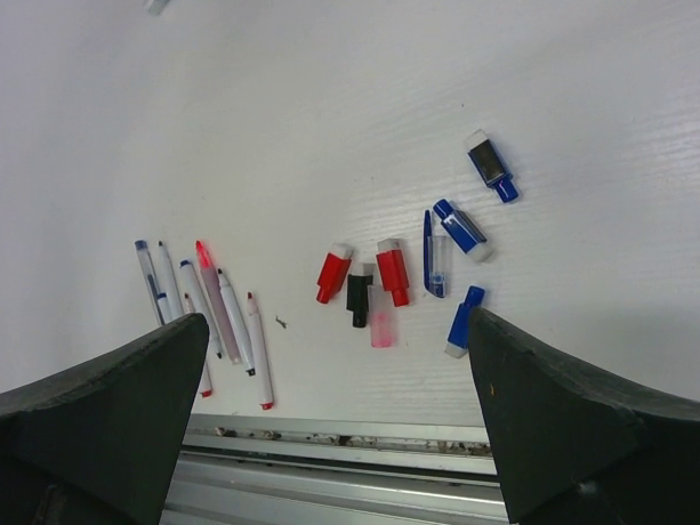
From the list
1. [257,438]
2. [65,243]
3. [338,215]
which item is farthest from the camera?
[65,243]

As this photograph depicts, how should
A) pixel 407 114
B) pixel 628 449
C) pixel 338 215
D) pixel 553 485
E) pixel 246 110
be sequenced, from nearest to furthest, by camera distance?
pixel 628 449
pixel 553 485
pixel 407 114
pixel 338 215
pixel 246 110

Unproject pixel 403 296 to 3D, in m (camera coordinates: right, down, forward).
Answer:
(0.032, 0.020, 0.269)

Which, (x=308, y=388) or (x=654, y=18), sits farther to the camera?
(x=308, y=388)

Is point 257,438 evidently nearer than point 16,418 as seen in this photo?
No

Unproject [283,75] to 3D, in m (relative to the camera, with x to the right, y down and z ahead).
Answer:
(-0.047, -0.132, 0.320)

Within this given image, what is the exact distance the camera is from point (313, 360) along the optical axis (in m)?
0.32

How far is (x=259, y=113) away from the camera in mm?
333

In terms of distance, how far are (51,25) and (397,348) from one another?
0.52 metres

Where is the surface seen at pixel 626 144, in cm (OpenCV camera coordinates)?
(13.0, -5.6, 21.0)

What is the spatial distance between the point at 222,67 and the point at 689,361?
0.35 m

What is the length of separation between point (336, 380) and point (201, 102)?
0.25 m

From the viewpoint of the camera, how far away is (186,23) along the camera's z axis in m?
0.37

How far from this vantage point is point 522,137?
0.23m

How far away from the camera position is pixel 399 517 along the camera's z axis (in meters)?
0.28

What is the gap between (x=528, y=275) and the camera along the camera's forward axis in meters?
0.24

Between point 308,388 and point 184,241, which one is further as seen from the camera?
point 184,241

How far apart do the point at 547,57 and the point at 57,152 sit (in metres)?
0.50

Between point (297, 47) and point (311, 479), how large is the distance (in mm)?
308

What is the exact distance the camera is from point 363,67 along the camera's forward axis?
0.28 m

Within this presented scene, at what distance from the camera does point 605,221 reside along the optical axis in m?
0.22

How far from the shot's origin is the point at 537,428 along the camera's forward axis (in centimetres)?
9.3

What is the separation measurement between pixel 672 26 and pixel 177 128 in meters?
0.34
